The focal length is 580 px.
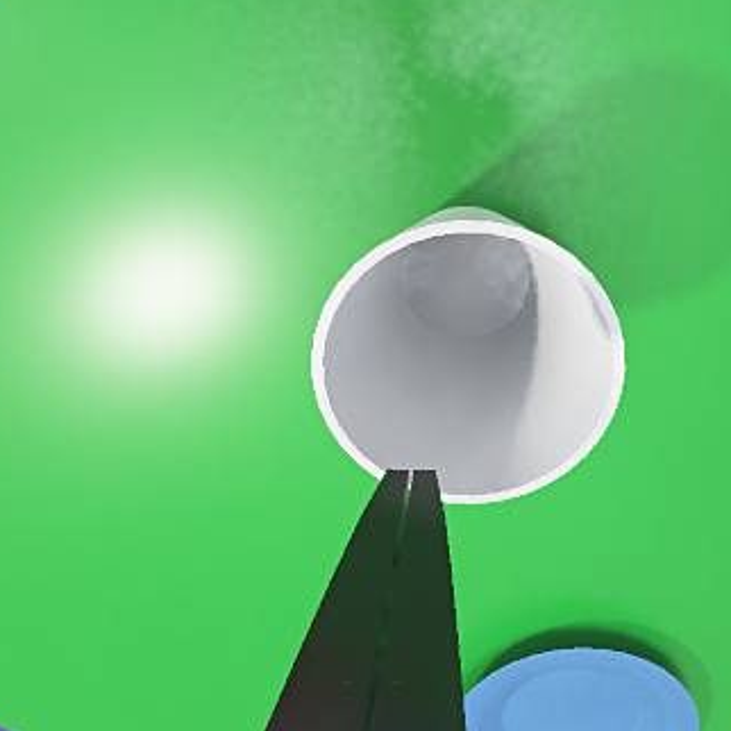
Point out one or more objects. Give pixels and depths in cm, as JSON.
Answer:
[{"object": "cup", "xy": [468, 357], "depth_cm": 24.0}]

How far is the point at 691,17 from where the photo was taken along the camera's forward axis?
187mm

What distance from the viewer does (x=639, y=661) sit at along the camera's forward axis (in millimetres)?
303

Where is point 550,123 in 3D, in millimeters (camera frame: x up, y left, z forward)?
(96, -74, 212)

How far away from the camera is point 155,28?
8.81 inches

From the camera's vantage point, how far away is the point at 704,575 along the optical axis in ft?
0.96

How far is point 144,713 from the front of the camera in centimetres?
39.4

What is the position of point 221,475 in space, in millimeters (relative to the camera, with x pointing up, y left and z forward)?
(-53, 66, 309)

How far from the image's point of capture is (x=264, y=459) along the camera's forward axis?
30.2 cm

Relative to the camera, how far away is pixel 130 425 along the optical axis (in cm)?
30.4

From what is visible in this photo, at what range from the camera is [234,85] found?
228 mm

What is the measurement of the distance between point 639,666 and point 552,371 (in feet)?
0.70
